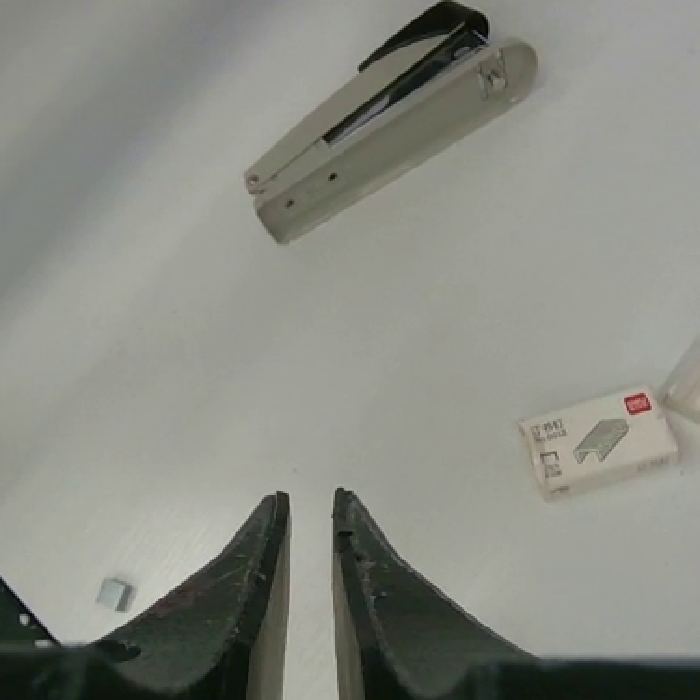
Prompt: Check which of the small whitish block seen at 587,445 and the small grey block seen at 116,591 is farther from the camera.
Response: The small grey block

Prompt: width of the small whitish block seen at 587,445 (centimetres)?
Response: 3.2 centimeters

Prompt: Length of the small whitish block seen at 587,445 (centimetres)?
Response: 5.3 centimeters

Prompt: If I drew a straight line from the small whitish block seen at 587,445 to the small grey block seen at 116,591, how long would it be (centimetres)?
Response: 21.9 centimeters

